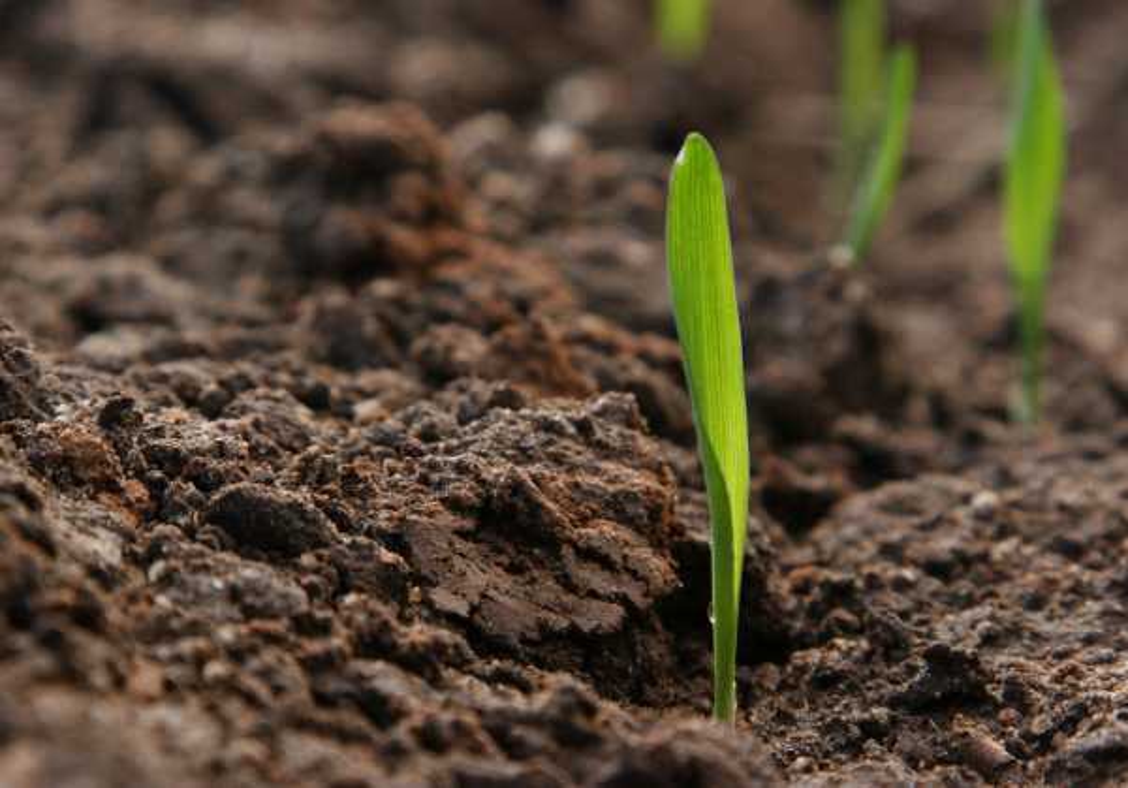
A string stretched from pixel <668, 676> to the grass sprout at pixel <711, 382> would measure 3.7 centimetres.
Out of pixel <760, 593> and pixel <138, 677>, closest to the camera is pixel <138, 677>.
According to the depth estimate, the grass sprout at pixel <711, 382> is 20.6 centimetres from the camera.
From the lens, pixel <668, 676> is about 22.7 centimetres away.
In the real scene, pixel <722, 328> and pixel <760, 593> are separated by 4.7 centimetres, point to point.
